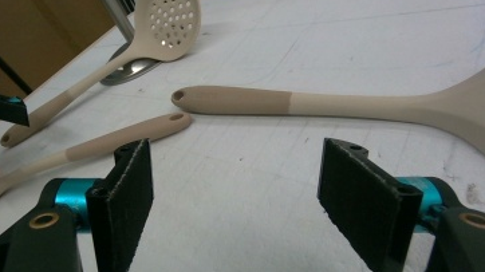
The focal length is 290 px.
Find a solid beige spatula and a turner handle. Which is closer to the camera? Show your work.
Solid beige spatula: at (452, 110), depth ~ 14.6 cm
Turner handle: at (19, 131), depth ~ 38.4 cm
Comparison: 14.6 < 38.4
Closer: solid beige spatula
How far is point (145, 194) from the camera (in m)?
0.10
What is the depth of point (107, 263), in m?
0.07
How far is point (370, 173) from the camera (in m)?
0.07
